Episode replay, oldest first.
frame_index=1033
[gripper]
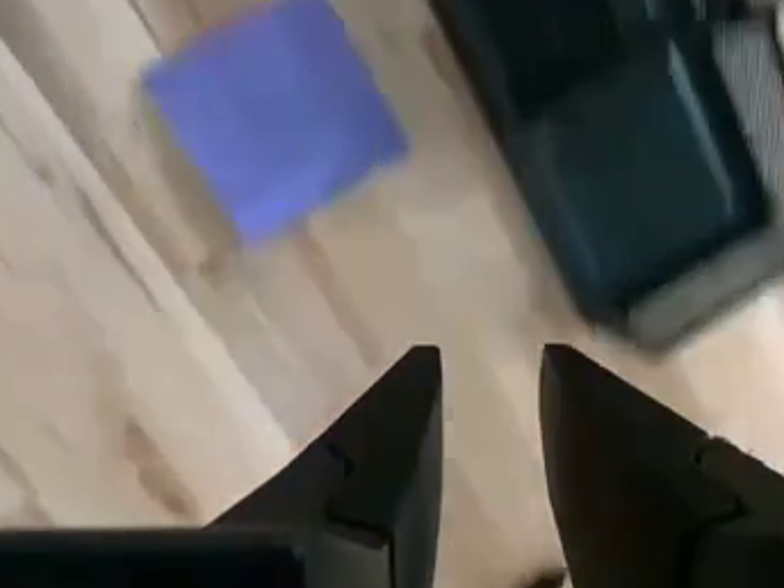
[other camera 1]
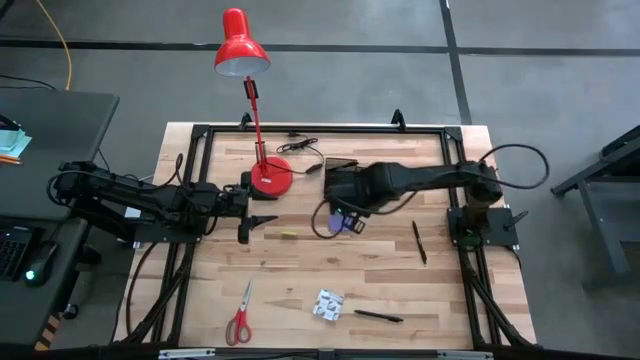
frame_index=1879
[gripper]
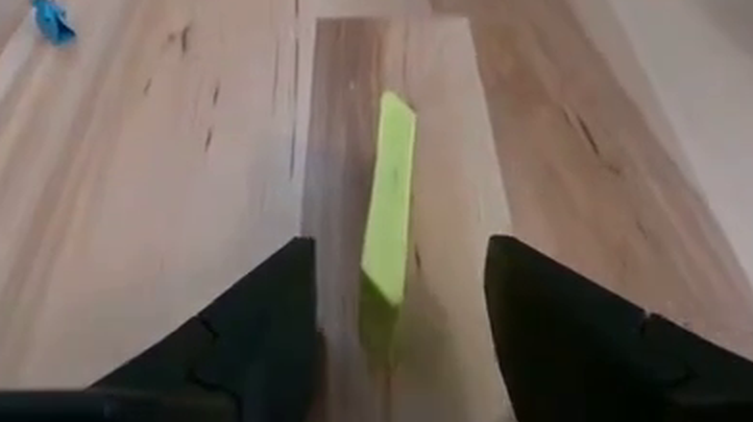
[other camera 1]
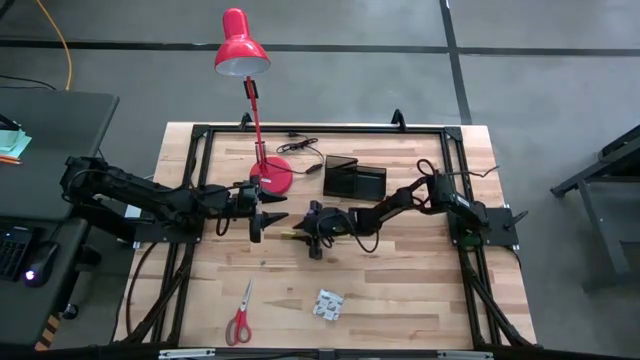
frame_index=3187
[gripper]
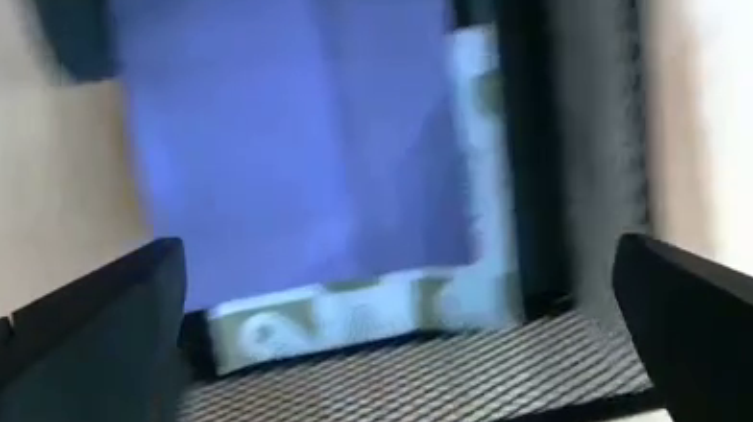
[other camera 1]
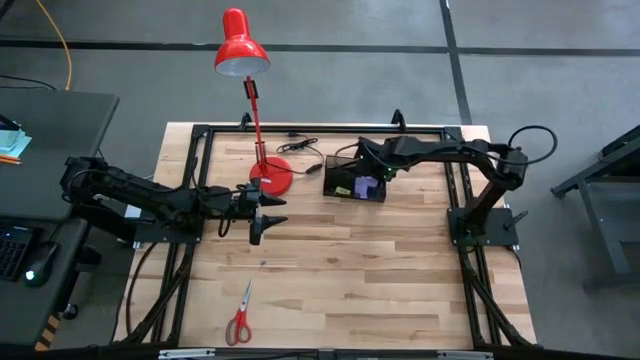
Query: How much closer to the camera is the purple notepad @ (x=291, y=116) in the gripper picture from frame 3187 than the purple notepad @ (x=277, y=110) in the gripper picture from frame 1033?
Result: 5.6 inches
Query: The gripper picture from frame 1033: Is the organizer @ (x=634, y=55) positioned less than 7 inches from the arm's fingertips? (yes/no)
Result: no
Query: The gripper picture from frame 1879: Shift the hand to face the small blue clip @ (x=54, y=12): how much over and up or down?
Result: 3.7 inches to the left, 1.3 inches up
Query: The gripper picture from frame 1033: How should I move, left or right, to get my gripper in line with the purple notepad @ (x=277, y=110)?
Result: left
